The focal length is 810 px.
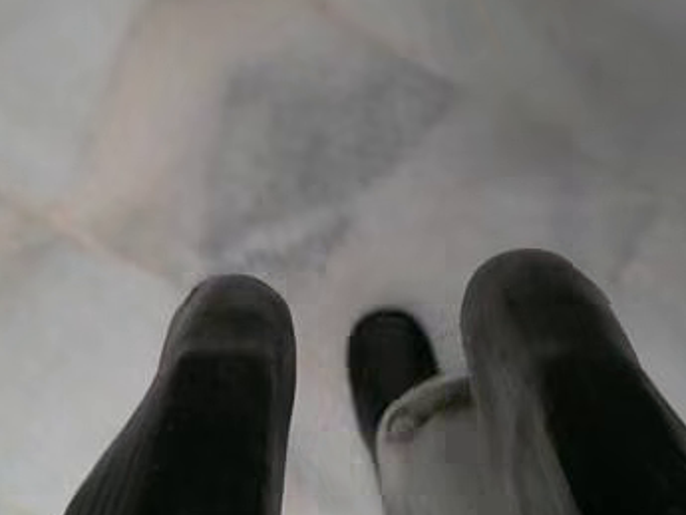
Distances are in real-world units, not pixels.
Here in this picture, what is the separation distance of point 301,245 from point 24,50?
0.901 feet

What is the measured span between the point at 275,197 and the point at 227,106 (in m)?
0.082

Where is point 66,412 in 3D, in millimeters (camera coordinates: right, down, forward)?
(-227, 128, 660)

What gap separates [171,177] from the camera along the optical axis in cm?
65.1

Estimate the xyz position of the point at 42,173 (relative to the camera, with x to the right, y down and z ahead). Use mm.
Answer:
(-244, -67, 654)

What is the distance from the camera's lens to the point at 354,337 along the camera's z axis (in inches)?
25.50

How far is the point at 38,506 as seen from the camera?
2.176 ft

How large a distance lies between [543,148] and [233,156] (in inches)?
9.63

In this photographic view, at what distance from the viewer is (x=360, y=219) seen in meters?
0.647

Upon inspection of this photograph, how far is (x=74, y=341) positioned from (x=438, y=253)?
0.998ft

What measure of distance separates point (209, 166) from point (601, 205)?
31.1cm

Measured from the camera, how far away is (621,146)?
63.7cm

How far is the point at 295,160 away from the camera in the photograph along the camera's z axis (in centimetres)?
64.7

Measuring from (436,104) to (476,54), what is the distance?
0.049 metres

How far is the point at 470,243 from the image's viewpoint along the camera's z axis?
0.644 m

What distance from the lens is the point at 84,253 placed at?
2.151ft

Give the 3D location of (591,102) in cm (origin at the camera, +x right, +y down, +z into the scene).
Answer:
(19.4, -12.0, 63.6)

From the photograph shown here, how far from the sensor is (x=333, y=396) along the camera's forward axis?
0.652 meters
